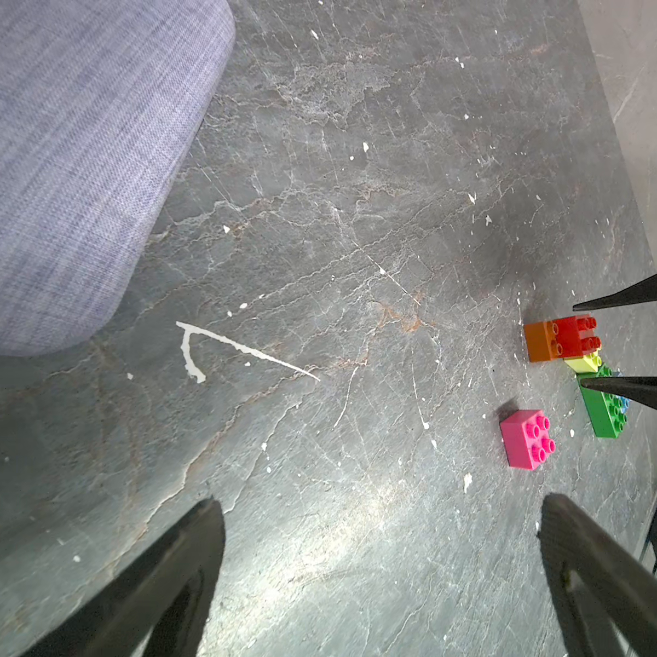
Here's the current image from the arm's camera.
From where this photo was taken, how far away is the lego @ <524, 430>?
1. 506mm 2. 970mm 3. 263mm
=> 3.
sideways offset the lego @ <524, 430> vs gripper
1. 102mm to the right 2. 102mm to the left
=> 1.
